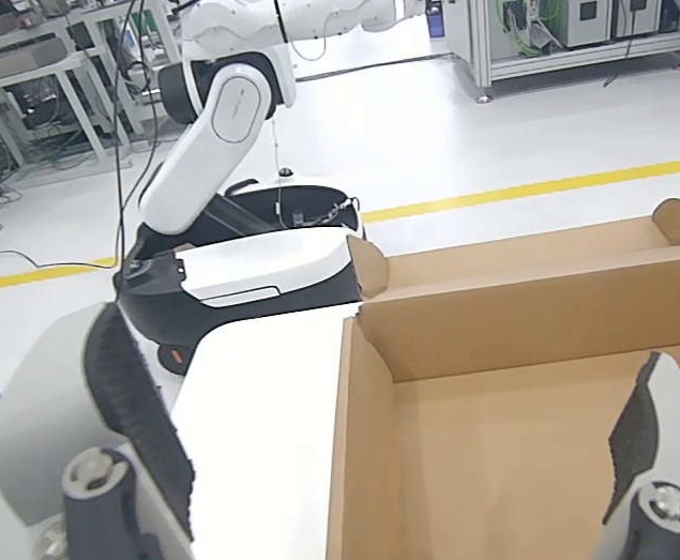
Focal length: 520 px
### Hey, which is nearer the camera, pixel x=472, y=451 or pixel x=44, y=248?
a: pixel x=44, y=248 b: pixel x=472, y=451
b: pixel x=472, y=451

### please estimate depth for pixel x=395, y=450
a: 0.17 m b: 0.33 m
b: 0.33 m

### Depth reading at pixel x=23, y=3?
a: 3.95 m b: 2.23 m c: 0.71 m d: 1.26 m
a: 3.95 m

